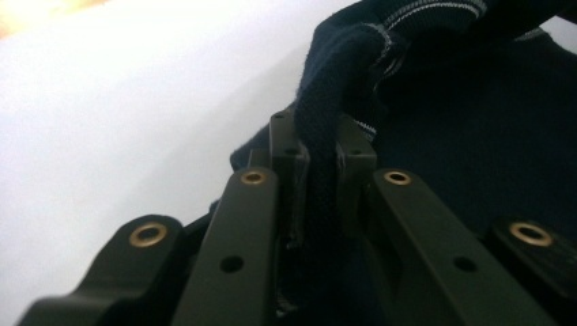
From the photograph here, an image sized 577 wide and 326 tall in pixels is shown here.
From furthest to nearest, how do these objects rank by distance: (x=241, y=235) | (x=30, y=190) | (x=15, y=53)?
(x=15, y=53), (x=30, y=190), (x=241, y=235)

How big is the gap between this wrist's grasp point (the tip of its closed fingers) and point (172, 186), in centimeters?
12.3

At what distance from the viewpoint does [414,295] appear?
6.0 cm

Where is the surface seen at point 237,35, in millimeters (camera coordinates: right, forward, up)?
(-50, 289, 125)

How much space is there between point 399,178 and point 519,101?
230 millimetres

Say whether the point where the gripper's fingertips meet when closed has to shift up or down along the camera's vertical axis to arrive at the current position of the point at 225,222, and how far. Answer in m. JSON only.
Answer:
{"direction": "down", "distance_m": 0.018}

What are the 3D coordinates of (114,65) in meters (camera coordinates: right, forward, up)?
(-0.148, 0.250, 0.083)

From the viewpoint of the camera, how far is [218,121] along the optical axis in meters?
0.231

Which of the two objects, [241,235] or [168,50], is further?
[168,50]

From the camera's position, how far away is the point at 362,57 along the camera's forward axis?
0.401 feet

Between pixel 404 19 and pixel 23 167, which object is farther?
pixel 23 167

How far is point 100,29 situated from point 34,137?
12.7cm

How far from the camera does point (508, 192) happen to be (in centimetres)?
20.0

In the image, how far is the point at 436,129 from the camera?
0.224 m

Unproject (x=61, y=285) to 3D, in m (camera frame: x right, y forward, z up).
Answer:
(-0.122, 0.158, -0.066)

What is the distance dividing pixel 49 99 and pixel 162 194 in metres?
0.125

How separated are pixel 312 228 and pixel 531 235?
5.7 cm

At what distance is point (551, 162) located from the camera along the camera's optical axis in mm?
215

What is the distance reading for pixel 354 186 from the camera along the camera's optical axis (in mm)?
91

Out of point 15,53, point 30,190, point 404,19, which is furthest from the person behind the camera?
point 15,53

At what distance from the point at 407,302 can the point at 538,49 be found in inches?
12.30

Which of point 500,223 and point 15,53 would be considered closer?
point 500,223

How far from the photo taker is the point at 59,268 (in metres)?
0.162

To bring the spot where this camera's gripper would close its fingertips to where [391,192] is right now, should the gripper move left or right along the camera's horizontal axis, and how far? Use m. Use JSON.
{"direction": "right", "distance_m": 0.022}

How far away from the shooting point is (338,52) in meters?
0.115

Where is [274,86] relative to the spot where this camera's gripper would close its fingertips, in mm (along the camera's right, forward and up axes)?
(-17, 151, 63)

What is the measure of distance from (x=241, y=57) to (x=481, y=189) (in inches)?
8.74
